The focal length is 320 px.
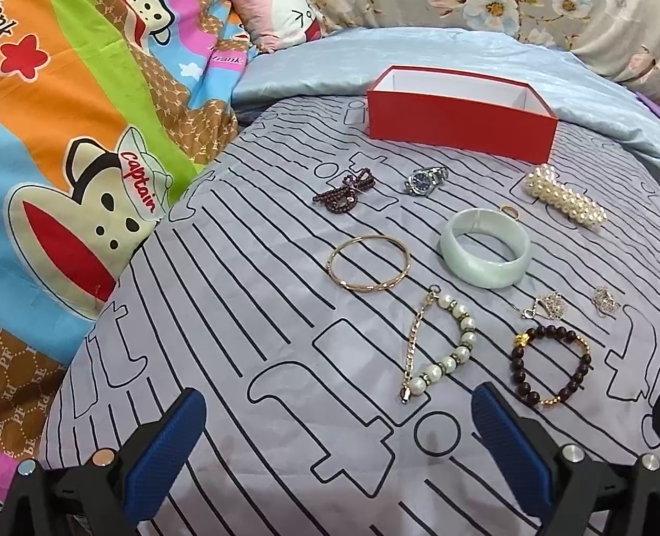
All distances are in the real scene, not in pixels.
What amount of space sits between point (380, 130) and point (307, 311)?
26.7cm

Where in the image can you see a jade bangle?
[485,248]

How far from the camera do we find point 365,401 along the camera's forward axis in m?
0.17

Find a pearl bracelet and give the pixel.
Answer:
(437, 350)

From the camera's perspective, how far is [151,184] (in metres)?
0.35

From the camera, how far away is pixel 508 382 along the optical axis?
0.530ft

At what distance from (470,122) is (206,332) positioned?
0.35 meters

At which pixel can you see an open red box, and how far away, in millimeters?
(462, 107), 313 millimeters

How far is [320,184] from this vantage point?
323 mm

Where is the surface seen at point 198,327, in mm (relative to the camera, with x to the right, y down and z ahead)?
(-93, 41, 214)

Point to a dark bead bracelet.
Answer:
[551, 364]

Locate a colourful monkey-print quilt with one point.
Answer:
(20, 161)

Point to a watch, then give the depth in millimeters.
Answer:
(425, 179), 298 millimeters

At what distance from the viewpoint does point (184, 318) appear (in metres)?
0.22

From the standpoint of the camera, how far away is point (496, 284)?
207 millimetres

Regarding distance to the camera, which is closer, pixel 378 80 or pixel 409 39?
pixel 378 80

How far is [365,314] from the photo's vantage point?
21.0 centimetres

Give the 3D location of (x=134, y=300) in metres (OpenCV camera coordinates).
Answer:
(-0.166, 0.025, 0.239)

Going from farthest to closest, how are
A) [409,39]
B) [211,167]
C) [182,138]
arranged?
[409,39] → [182,138] → [211,167]

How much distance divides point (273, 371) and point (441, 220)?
0.601ft

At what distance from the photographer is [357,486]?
0.13 metres

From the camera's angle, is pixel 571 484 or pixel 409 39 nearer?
pixel 571 484

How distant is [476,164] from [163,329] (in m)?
0.34
